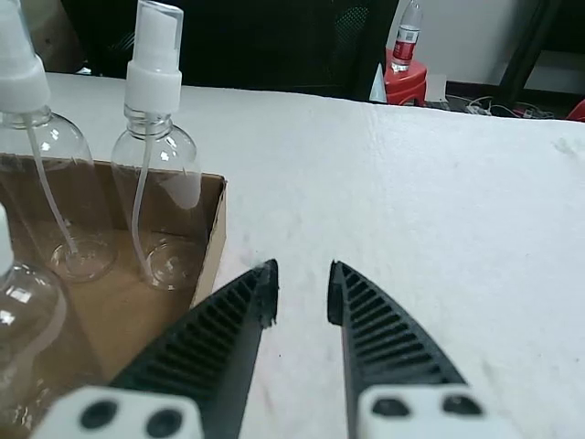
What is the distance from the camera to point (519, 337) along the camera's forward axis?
303mm

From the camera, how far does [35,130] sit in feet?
0.713

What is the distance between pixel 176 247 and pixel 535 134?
499 mm

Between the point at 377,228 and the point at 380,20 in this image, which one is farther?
the point at 380,20

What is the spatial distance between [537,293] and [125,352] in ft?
1.041

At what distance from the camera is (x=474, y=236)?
15.03 inches

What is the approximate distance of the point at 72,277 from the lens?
296 mm

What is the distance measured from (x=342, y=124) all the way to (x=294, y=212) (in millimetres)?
185

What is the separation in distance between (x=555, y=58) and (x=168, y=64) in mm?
2133

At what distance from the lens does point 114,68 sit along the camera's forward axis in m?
0.657

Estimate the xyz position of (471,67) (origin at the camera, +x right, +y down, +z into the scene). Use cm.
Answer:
(80.0, -71.1, 192.9)

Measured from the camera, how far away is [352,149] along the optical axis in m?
0.474

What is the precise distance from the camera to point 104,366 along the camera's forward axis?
0.263 m

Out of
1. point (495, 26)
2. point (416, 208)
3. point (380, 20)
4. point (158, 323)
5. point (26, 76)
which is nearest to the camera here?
point (26, 76)

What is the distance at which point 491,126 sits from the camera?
55.7 cm

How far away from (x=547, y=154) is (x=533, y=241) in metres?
0.190

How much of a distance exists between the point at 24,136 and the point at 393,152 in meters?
0.366

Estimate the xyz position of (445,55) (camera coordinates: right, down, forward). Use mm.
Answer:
(667, -751, 1891)

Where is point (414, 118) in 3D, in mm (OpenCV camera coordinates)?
(153, -135, 548)

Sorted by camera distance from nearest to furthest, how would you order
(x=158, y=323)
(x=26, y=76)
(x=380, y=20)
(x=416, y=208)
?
(x=26, y=76)
(x=158, y=323)
(x=416, y=208)
(x=380, y=20)

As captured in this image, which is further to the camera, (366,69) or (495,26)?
(495,26)

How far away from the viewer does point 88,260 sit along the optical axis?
0.293 m

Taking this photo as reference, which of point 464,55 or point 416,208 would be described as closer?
point 416,208
